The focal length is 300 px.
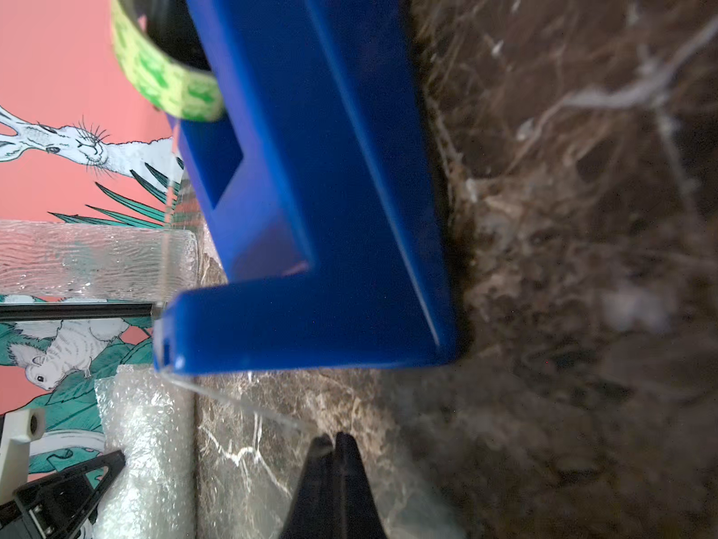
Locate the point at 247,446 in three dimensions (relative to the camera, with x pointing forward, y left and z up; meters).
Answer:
(0.198, 0.077, -0.113)

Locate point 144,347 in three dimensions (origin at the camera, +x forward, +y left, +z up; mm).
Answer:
(786, 604, -205)

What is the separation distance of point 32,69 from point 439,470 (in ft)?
1.742

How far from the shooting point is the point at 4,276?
242 mm

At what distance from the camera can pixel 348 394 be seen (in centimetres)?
11.6

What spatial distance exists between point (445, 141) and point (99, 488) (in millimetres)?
396

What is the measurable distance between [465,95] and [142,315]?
3.287ft

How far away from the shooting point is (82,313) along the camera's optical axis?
2.380 feet

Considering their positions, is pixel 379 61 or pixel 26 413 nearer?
pixel 379 61

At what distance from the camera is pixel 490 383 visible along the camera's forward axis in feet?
0.248

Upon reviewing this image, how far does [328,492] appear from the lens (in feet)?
0.221

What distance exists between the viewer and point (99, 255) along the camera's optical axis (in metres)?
0.282

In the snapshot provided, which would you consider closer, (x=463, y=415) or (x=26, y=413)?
(x=463, y=415)

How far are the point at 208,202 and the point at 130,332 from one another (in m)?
0.936

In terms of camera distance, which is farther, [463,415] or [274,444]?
[274,444]

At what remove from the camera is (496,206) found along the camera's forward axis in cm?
7.6

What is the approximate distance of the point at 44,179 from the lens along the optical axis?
1.404ft
